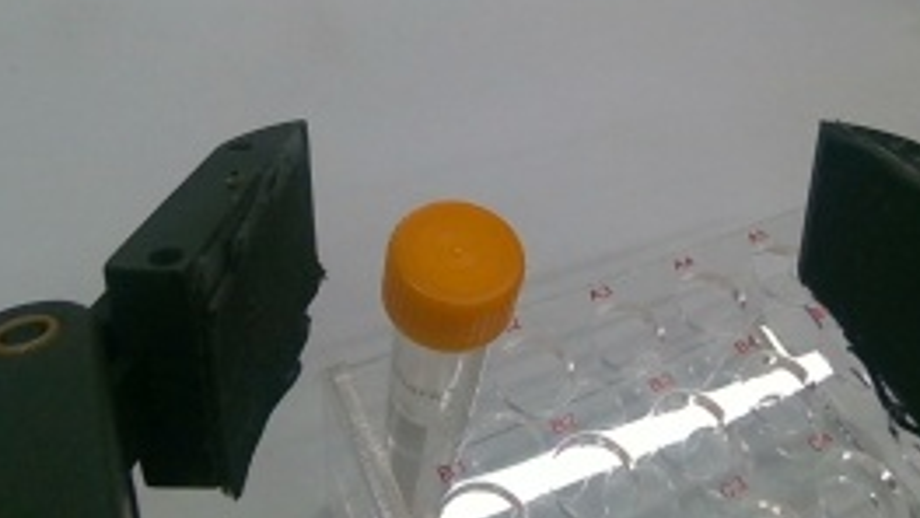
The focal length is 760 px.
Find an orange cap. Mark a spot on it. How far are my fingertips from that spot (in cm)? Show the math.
Where the fingertips would meet: pixel (550, 174), depth: about 11.2 cm
Orange cap: pixel (453, 257), depth: about 11.2 cm
Forward = object depth - fingertip depth = 11.2 - 11.2 = 0.0 cm
Right of the fingertips: about -1.4 cm
Down from the fingertips: about 1.2 cm
Straight-line distance = sqrt(forward^2 + right^2 + down^2) = sqrt(0.0^2 + (-1.4)^2 + 1.2^2) = 1.8 cm
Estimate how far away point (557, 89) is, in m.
0.335
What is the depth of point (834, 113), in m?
0.350
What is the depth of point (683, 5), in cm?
39.4
